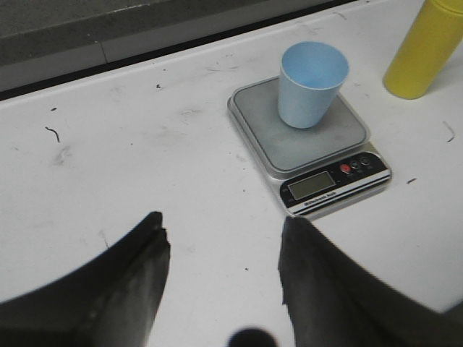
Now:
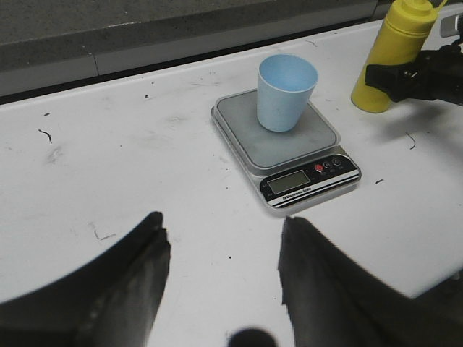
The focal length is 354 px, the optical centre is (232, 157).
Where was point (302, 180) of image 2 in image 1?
[326, 183]
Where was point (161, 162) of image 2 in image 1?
[174, 161]
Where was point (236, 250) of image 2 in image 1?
[252, 261]
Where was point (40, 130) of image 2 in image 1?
[47, 128]
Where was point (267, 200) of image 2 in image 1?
[287, 207]
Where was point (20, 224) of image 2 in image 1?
[30, 233]
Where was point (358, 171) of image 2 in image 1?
[389, 171]
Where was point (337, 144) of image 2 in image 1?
[367, 140]
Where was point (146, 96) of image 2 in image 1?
[158, 85]
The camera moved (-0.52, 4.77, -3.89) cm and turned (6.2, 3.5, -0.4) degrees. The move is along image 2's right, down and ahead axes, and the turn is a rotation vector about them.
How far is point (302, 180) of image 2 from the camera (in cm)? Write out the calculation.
Match in image 1: (326, 183)
Lens distortion: small
Corrected for the turn = (326, 183) rotated by (-6.2, -3.5, 0.4) degrees = (304, 222)
Disparity in y = 222 - 180 = 42 px
Pixels from centre = 222 - 157 = 65 px
Depth = (focal length * move down - pixels from centre * move ahead) / disparity = (354 * 4.77 - 65 * (-3.89)) / 42 = (1688.58 - (-252.85)) / 42 = 1941.43 / 42 = 46.2 cm
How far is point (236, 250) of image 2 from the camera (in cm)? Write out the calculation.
Match in image 1: (252, 261)
Lens distortion: small
Corrected for the turn = (252, 261) rotated by (-6.2, -3.5, 0.4) degrees = (230, 304)
Disparity in y = 304 - 250 = 54 px
Pixels from centre = 304 - 157 = 147 px
Depth = (focal length * move down - pixels from centre * move ahead) / disparity = (354 * 4.77 - 147 * (-3.89)) / 54 = (1688.58 - (-571.83)) / 54 = 2260.41 / 54 = 41.9 cm
